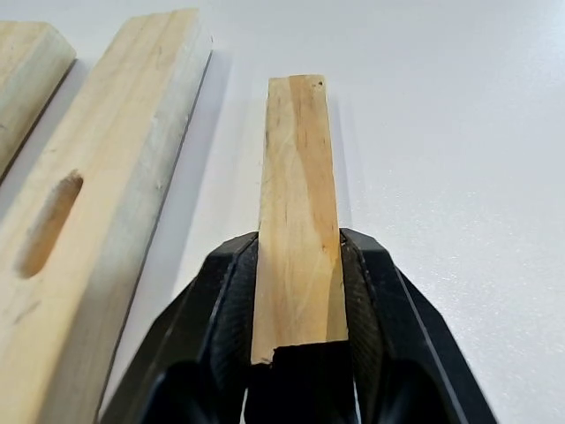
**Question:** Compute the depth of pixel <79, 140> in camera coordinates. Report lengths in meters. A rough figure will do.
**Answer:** 0.11 m

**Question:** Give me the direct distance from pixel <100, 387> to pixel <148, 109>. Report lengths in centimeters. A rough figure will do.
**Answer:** 10 cm

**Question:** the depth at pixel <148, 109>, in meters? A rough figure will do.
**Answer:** 0.11 m

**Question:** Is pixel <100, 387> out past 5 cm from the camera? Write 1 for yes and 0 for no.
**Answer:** 1

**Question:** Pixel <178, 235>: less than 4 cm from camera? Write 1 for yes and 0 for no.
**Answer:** 0

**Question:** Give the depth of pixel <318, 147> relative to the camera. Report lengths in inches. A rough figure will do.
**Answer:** 4 in

